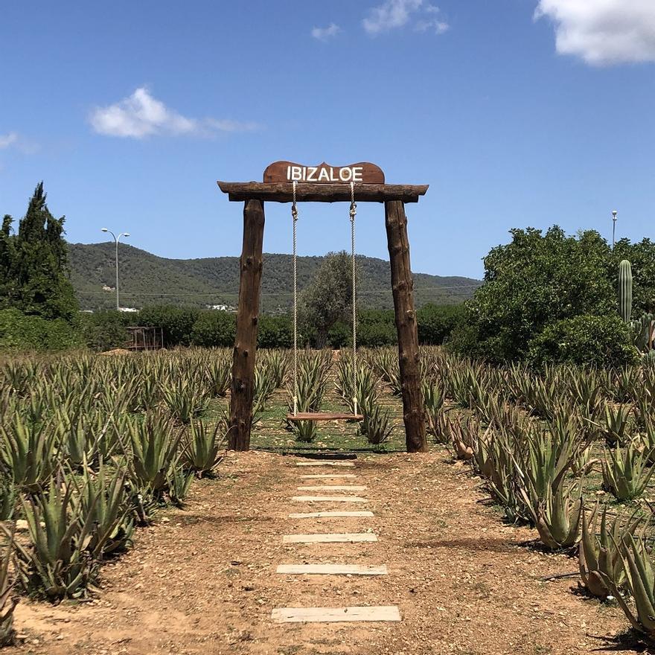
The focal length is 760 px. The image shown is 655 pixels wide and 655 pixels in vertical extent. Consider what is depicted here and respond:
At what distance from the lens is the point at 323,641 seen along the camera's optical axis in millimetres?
3658

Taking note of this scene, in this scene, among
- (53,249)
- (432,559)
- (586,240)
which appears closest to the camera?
(432,559)

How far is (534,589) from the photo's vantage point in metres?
4.34

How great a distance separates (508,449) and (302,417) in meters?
2.57

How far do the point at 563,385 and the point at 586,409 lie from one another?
4.31ft

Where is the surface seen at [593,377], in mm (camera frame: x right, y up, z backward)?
(4000, -755, -11406)

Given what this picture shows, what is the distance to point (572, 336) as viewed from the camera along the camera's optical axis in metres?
14.7

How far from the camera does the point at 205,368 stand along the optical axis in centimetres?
1609

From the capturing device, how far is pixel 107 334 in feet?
99.7

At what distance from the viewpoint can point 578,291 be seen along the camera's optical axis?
1541cm

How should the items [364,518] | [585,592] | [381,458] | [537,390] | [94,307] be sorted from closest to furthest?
[585,592]
[364,518]
[381,458]
[537,390]
[94,307]

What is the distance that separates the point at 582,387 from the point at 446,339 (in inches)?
630

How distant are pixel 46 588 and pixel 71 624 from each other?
0.37 m

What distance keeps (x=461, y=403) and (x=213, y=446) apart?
696 centimetres

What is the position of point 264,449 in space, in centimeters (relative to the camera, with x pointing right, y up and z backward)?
(-79, -153, -953)

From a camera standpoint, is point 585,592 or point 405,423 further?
point 405,423

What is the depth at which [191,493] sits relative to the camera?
681 centimetres

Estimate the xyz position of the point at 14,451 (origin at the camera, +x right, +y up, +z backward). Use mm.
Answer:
(-2499, -989, -6059)

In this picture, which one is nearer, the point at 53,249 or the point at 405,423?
the point at 405,423

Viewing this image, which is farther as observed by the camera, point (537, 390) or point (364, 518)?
point (537, 390)

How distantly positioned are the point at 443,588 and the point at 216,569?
4.64 feet

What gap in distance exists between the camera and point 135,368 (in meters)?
14.8

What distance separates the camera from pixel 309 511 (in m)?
6.25
